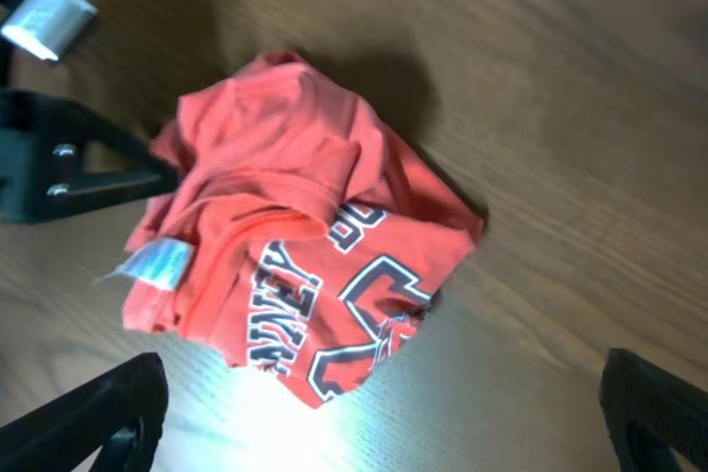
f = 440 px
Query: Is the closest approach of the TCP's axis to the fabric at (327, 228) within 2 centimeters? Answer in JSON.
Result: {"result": false}
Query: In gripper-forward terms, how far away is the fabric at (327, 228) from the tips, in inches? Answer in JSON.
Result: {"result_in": 6.7}
